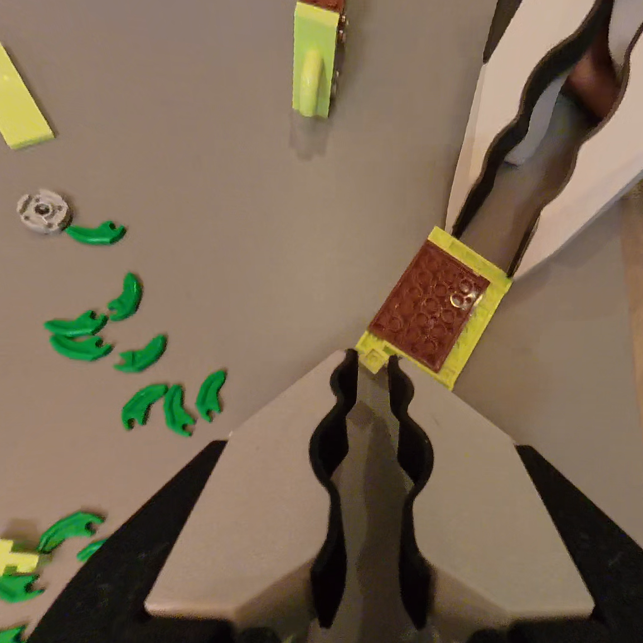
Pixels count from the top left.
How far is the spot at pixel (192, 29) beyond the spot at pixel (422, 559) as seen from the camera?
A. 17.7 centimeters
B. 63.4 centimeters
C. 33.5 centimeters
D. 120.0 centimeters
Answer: A. 17.7 centimeters
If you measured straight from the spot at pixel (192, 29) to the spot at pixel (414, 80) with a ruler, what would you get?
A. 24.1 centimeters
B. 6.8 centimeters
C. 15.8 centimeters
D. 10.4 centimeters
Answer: D. 10.4 centimeters
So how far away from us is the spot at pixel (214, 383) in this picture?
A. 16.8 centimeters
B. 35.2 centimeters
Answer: A. 16.8 centimeters
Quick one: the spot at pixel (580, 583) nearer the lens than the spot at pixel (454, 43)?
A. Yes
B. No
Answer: A. Yes
